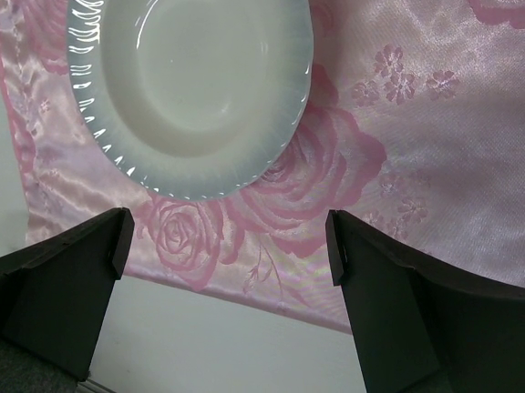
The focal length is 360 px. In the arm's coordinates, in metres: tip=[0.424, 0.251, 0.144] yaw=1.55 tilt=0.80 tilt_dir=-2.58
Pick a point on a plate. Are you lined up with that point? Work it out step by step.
Plate: pixel (190, 47)
Spot straight below the gripper: (319, 165)
Error right in the image ≈ -0.104 m
Error up in the image ≈ 0.084 m
Image right, in the arm's axes = (cos(yaw), sin(yaw)) = (cos(1.55), sin(1.55)) = (0.021, 1.000)
Image up, in the arm's axes = (-sin(yaw), cos(yaw)) = (-1.000, 0.021)
Move = error right × image right + error up × image up = -0.104 × (0.021, 1.000) + 0.084 × (-1.000, 0.021) = (-0.086, -0.102) m
New position = tip + move = (0.424, 0.251) + (-0.086, -0.102) = (0.338, 0.149) m
Distance to move = √((-0.086)² + (-0.102)²) = 0.133 m
Lined up (within 0.02 m)? 0.133 ≥ 0.02, so no
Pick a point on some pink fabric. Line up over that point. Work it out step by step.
Pink fabric: pixel (408, 142)
Spot straight below the gripper: (319, 165)
Error right in the image ≈ 0.057 m
Error up in the image ≈ 0.021 m
Image right, in the arm's axes = (cos(yaw), sin(yaw)) = (cos(1.55), sin(1.55)) = (0.021, 1.000)
Image up, in the arm's axes = (-sin(yaw), cos(yaw)) = (-1.000, 0.021)
Move = error right × image right + error up × image up = 0.057 × (0.021, 1.000) + 0.021 × (-1.000, 0.021) = (-0.020, 0.057) m
New position = tip + move = (0.424, 0.251) + (-0.020, 0.057) = (0.404, 0.308) m
Distance to move = √((-0.020)² + 0.057²) = 0.060 m
Lined up already (within 0.02 m)? 0.060 ≥ 0.02, so no
